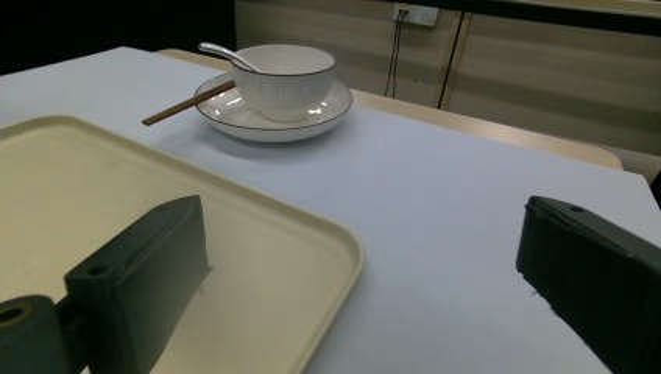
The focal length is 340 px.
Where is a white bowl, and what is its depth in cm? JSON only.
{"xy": [282, 89], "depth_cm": 33.8}
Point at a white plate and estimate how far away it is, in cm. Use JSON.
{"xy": [276, 131], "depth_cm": 33.6}
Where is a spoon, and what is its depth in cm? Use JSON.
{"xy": [208, 47], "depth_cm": 35.0}
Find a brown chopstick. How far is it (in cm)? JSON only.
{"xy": [200, 97], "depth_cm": 36.8}
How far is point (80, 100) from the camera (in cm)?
42.6
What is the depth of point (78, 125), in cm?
35.3
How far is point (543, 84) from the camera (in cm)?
143.3
